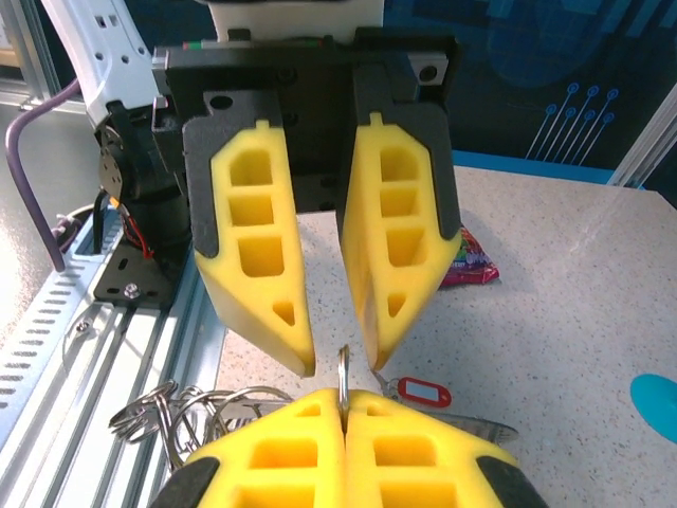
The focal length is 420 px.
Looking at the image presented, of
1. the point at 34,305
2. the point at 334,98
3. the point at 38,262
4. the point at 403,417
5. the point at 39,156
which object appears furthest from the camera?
the point at 39,156

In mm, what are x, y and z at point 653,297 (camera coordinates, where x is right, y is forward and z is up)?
(394, 516, -50)

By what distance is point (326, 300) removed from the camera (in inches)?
16.81

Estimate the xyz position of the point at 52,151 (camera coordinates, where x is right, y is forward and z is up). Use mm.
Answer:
(-382, 544, 141)

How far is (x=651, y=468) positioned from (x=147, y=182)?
0.49 metres

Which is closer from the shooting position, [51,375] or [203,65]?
[203,65]

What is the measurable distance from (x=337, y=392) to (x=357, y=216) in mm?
53

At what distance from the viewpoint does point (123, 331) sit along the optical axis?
36.4cm

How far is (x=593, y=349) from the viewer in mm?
435

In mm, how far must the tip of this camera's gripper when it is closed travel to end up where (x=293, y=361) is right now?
18

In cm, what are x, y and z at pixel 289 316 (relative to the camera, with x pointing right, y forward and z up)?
(-1.2, 10.2, -1.4)

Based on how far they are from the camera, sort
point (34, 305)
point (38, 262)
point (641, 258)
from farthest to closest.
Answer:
point (641, 258), point (38, 262), point (34, 305)

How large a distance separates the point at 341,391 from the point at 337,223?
88 mm

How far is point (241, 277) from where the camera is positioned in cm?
10.0

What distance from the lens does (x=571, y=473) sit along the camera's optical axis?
13.13 inches

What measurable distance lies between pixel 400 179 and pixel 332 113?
0.109 ft

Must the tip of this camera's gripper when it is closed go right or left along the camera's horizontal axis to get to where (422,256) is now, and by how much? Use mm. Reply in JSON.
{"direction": "right", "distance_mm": 21}

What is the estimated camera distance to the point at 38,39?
58.5 centimetres

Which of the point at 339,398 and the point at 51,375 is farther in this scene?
the point at 51,375

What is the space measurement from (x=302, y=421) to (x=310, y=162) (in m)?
0.10

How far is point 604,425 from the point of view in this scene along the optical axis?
0.37 metres

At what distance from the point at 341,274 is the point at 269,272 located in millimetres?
346

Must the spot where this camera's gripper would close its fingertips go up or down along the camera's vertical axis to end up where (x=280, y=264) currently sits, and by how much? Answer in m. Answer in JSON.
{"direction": "up", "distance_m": 0.033}

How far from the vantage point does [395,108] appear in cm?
11.7

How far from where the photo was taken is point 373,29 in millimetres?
133

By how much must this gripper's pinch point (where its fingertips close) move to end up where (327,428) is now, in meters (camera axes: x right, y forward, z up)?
(-0.004, -0.020, 0.005)

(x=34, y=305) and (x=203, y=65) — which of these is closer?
(x=203, y=65)
